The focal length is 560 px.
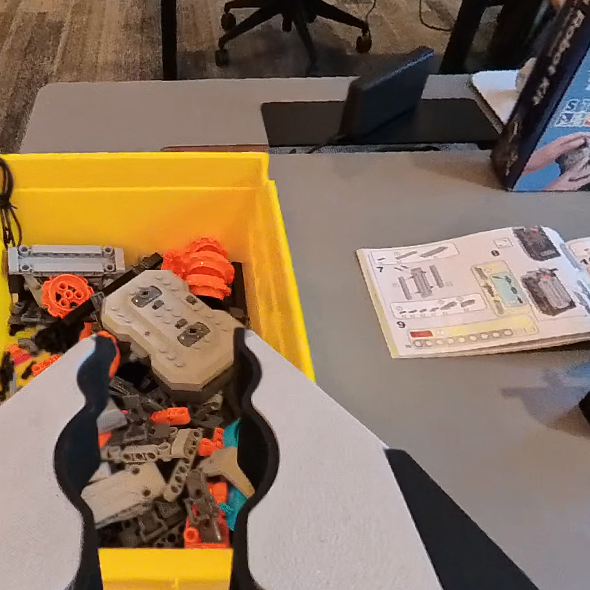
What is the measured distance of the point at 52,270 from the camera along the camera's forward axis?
401 millimetres

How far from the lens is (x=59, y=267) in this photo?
40.5 centimetres

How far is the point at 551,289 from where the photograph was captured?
493 millimetres

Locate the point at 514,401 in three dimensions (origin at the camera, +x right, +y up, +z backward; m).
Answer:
(0.147, -0.079, -0.427)

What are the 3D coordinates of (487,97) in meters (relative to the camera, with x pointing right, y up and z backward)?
(0.209, 0.223, -0.772)

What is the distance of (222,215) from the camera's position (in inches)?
17.75

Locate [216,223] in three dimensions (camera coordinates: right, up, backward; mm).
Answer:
(-67, 55, -454)

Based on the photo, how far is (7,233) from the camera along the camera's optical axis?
40.1cm

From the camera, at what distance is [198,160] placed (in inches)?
16.61

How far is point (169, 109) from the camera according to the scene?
0.688 metres

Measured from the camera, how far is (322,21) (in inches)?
114.12

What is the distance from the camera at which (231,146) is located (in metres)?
0.640
